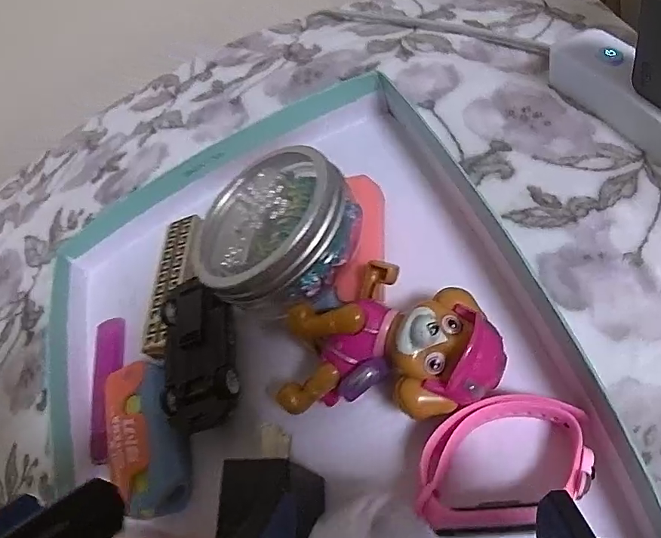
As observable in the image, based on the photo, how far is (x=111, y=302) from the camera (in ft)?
0.865

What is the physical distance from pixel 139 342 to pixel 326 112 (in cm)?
16.6

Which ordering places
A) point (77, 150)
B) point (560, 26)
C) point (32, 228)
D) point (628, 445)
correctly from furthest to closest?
1. point (77, 150)
2. point (32, 228)
3. point (560, 26)
4. point (628, 445)

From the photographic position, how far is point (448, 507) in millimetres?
146

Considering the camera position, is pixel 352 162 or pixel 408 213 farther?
pixel 352 162

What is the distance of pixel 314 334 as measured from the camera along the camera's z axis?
0.163 m

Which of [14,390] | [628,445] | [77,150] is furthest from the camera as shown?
[77,150]

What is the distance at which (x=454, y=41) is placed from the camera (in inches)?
12.00

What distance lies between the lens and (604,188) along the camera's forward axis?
20.2cm

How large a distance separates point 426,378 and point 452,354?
0.039 feet

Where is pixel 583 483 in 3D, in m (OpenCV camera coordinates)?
(0.081, 0.067, 0.122)

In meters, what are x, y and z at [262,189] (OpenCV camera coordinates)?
(-0.029, -0.034, 0.195)

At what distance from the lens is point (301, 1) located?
40.6 cm

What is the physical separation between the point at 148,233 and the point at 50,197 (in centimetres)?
18.3

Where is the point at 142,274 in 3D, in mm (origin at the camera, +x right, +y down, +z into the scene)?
(-114, -1, 265)

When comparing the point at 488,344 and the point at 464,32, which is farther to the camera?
the point at 464,32

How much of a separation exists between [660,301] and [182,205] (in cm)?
26.6

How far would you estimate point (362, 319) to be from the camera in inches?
6.23

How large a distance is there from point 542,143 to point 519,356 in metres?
0.127

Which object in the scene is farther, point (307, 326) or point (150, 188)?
point (150, 188)

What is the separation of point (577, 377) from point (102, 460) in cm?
21.7

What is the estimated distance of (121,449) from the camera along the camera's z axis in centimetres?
18.1

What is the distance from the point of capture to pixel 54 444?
0.191m
